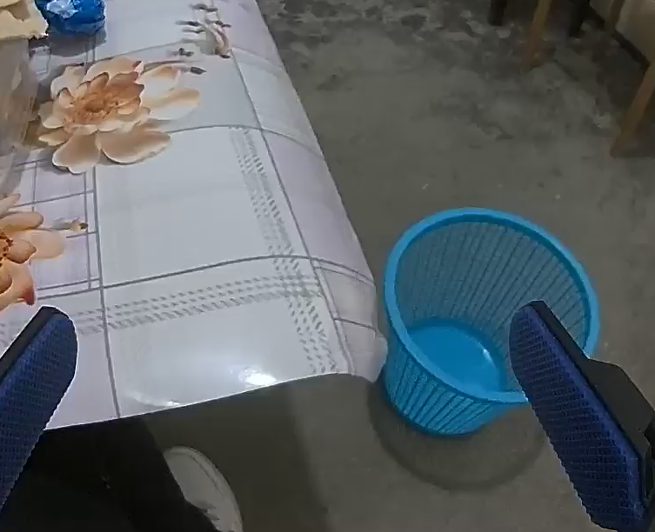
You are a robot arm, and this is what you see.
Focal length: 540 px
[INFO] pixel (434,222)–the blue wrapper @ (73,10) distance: 17.0 in
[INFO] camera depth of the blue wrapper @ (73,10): 12.2 in
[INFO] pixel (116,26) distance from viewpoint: 13.3 in
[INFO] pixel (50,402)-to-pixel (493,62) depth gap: 42.9 in
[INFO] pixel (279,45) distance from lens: 44.9 in
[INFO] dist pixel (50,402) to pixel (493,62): 50.7 in
